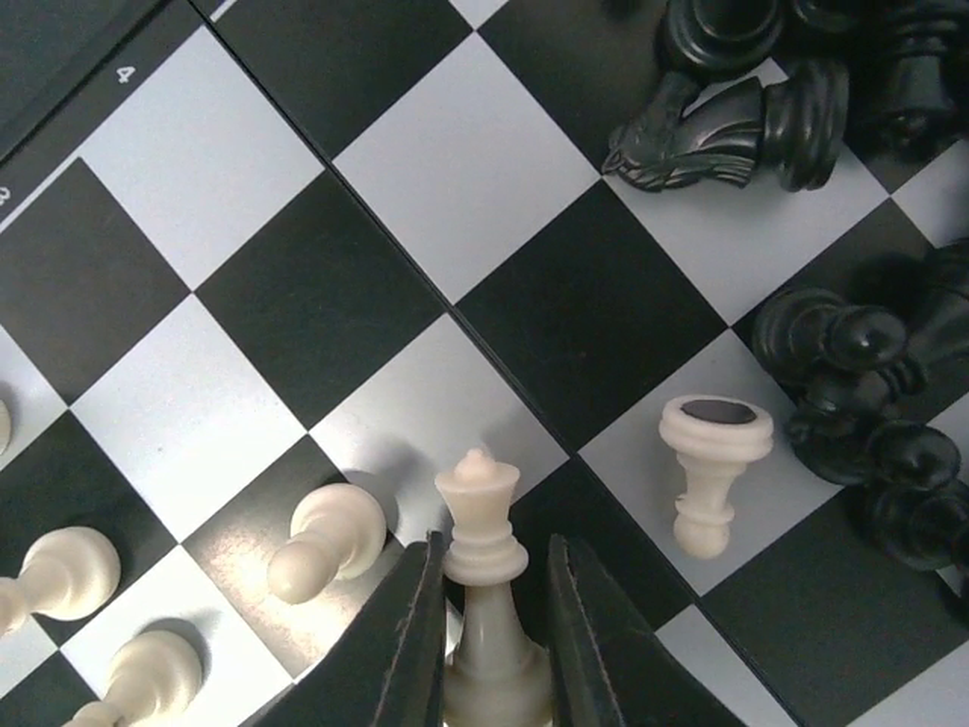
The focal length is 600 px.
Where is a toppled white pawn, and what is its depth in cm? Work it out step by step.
Pixel: (68, 576)
Endpoints: (47, 533), (64, 620)
Apparent size = sqrt((64 - 47)^2 + (620 - 533)^2) = 89 px
True size ≈ 1.5 cm
Depth = focal length * true size / apparent size = 600 * 1.5 / 89 = 10.1 cm
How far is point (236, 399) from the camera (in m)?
0.102
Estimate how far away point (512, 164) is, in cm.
9.6
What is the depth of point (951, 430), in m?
0.092
